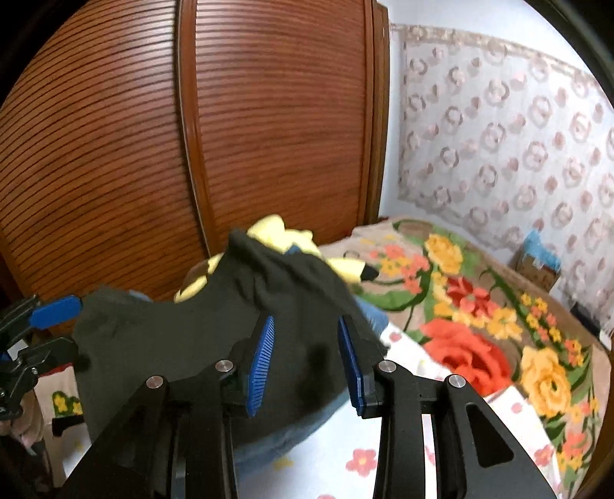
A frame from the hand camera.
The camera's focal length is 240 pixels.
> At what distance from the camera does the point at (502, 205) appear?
1084 millimetres
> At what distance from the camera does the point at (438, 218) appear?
1526 millimetres
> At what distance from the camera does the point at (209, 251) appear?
717 millimetres
